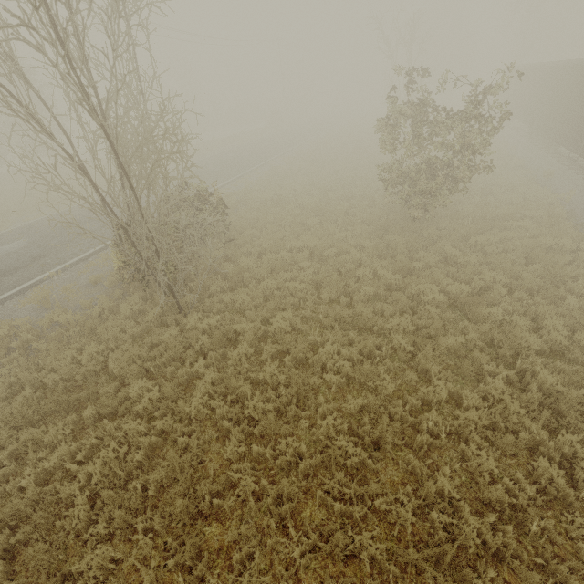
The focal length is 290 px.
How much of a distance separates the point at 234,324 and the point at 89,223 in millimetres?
12194

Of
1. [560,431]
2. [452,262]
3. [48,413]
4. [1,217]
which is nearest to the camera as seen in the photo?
[560,431]

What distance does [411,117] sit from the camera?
474 inches

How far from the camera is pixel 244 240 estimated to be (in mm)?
12719

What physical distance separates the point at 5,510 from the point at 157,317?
16.0ft

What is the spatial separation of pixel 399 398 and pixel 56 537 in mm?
6342

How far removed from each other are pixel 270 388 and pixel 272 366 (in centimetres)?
62

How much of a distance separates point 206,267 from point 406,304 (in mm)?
6740

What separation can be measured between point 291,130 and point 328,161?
20566mm

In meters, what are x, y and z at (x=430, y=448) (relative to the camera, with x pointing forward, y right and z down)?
(5.43, 2.57, 2.91)

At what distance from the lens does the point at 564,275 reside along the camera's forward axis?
8.60m

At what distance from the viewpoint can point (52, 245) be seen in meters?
13.3

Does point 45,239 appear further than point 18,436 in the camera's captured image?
Yes

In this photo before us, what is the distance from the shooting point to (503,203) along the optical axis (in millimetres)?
14438

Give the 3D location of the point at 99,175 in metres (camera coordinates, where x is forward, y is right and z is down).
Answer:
(24.12, -15.95, -9.61)

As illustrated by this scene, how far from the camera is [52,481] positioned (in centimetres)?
542

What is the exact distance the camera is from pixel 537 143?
73.0ft

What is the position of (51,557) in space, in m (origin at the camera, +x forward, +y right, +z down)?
(4.41, -3.63, 4.00)

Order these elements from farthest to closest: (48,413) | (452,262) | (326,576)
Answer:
(452,262), (48,413), (326,576)

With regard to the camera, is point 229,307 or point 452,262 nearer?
point 229,307

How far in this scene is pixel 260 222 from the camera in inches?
538

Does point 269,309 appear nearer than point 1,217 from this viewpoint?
Yes

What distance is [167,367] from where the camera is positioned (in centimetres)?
745
